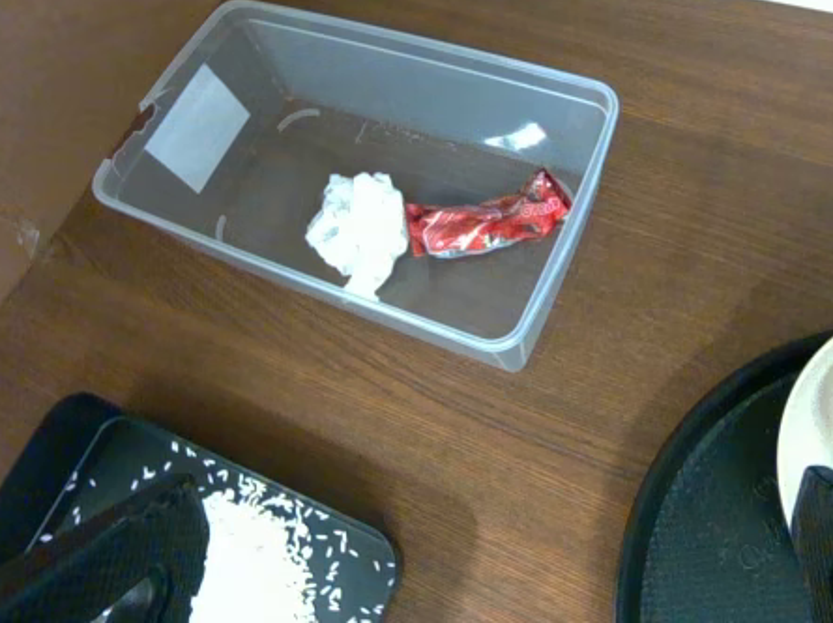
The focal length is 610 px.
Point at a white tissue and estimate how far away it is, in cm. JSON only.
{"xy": [356, 236], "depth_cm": 43.2}
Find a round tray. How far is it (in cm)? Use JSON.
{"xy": [710, 565], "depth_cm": 35.3}
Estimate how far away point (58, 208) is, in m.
0.51
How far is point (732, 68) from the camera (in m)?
0.49
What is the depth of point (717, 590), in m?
0.35
